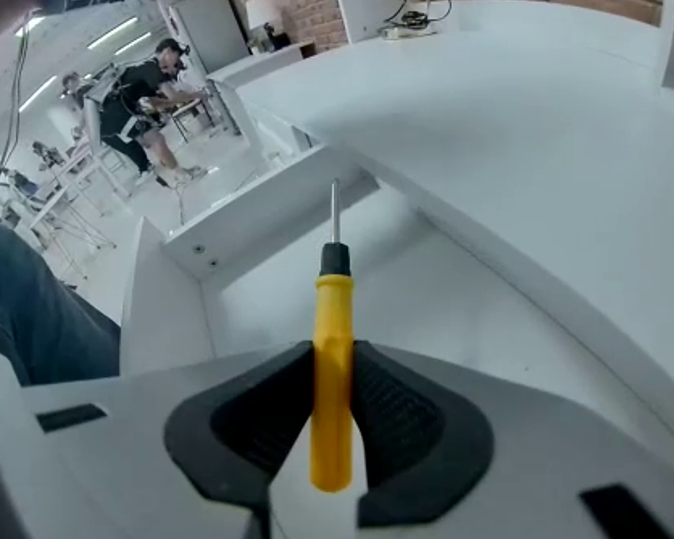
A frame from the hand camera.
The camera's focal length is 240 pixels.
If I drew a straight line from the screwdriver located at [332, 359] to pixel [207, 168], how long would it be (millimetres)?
About 2545 mm, straight-line.
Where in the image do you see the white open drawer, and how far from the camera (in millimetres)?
[249, 218], 301 mm
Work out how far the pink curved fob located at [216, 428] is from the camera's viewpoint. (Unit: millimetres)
I don't see the pink curved fob anywhere in the frame.
